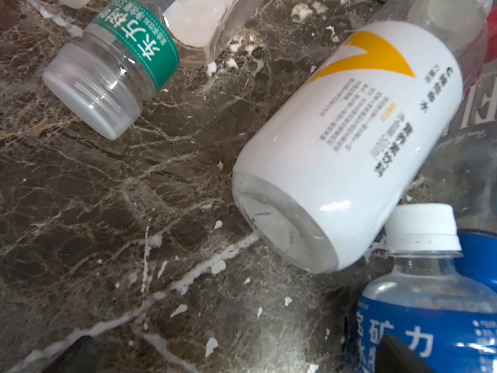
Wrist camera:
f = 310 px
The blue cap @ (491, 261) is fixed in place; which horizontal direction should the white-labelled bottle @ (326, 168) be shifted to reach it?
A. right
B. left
A. right
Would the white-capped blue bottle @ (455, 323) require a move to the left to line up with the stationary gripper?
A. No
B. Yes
B. Yes
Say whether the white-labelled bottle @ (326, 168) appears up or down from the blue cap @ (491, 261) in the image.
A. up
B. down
A. up
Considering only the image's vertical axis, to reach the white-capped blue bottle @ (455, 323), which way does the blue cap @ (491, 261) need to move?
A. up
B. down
B. down
